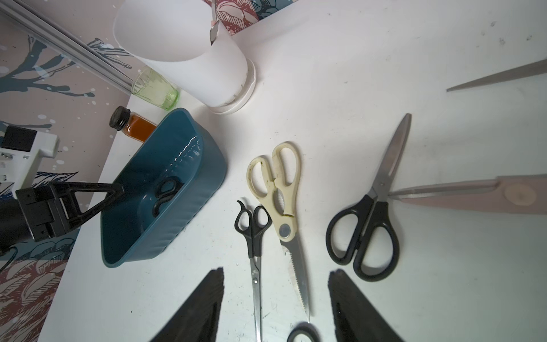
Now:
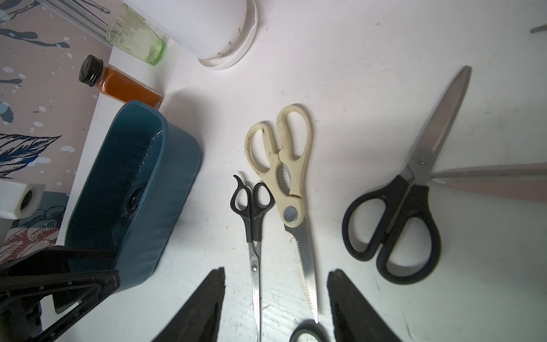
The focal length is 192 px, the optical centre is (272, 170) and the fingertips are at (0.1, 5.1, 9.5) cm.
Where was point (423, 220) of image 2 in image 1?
[385, 228]
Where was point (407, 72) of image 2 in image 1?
[368, 117]
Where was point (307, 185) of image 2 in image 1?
[298, 206]
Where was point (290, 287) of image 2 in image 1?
[286, 295]
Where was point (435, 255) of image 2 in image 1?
[395, 256]
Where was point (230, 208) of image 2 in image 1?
[234, 229]
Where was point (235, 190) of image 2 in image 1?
[238, 213]
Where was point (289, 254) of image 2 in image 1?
[285, 265]
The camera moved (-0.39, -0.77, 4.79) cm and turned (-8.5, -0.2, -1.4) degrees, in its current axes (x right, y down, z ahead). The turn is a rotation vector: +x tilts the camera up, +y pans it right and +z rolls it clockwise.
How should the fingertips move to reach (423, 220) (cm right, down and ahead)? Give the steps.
In image 1: (385, 228)
Lens distortion: small
Without the rotation = (385, 228) rotated by (8.5, 0.2, 1.4) degrees = (381, 201)
Disparity in x = 381 − 423 = -42 px
Pixels from centre = 381 − 272 = 109 px
Depth = (focal length × move right − pixels from centre × move ahead) / disparity = (192 × (-0.39) − 109 × 4.79) / (-42) = (-74.88 − 522.11) / (-42) = -596.99 / (-42) = 14.2 cm
Right of the camera ≈ 11.2 cm
Down from the camera ≈ 3.5 cm
Offset = (right, down, depth) − fingertips = (11.2, 3.5, 14.2) − (0.1, 5.1, 9.5) = (11.1, -1.6, 4.7) cm
Would the fingertips close on that exact spot? no
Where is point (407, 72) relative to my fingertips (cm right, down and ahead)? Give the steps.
In image 1: (368, 117)
Lens distortion: small
Without the rotation = (368, 117) rotated by (8.5, 0.2, 1.4) degrees = (376, 87)
Disparity in x = 376 − 407 = -31 px
Pixels from centre = 376 − 272 = 104 px
Depth = (focal length × move right − pixels from centre × move ahead) / disparity = (192 × (-0.39) − 104 × 4.79) / (-31) = (-74.88 − 498.16) / (-31) = -573.04 / (-31) = 18.5 cm
Right of the camera ≈ 13.0 cm
Down from the camera ≈ -8.8 cm
Offset = (right, down, depth) − fingertips = (13.0, -8.8, 18.5) − (0.1, 5.1, 9.5) = (12.9, -13.9, 9.0) cm
Would the fingertips close on that exact spot? no
